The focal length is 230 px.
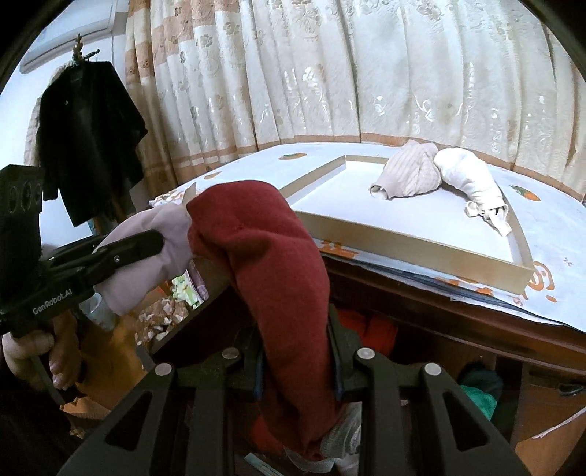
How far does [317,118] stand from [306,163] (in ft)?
1.027

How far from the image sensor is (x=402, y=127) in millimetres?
546

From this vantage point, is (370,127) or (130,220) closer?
(130,220)

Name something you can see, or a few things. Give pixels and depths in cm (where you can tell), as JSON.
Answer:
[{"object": "dark red knitted garment", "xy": [271, 256], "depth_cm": 8.6}, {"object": "white rolled garment", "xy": [472, 179], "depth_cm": 22.5}, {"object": "open wooden drawer", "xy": [451, 351]}, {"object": "beige ribbed garment", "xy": [410, 175], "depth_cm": 26.8}, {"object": "shallow beige cardboard tray", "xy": [403, 242], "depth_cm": 17.5}]

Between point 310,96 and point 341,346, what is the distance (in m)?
0.790

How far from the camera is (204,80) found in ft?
2.383

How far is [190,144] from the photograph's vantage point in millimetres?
1084

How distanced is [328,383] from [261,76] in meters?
0.928

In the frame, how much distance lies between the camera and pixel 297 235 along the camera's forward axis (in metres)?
0.096

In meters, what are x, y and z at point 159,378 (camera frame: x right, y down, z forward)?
(-0.047, 0.043, 0.058)

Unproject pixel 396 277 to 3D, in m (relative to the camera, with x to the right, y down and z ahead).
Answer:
(0.085, 0.022, 0.175)

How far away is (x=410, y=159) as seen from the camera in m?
0.274

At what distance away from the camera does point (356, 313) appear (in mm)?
282

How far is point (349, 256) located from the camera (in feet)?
0.640

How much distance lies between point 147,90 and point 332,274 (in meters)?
1.669

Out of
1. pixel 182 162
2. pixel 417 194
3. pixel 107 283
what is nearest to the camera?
pixel 107 283

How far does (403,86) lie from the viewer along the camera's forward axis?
18.03 inches

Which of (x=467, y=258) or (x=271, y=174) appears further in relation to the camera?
(x=271, y=174)
